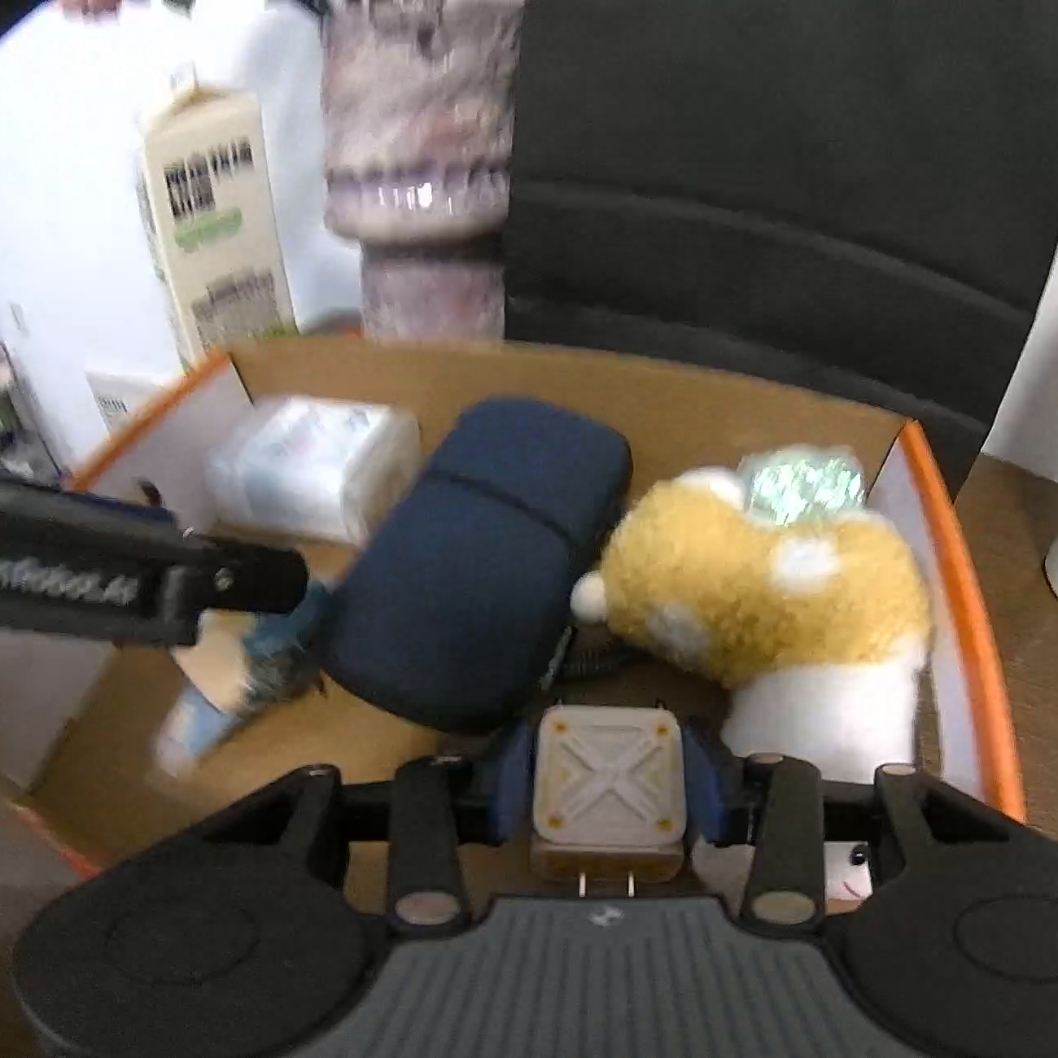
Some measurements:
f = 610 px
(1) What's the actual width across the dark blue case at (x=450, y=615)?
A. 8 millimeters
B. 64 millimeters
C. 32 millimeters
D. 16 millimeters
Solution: B
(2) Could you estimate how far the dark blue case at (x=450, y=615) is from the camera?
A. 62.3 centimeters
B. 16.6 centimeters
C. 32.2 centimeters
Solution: B
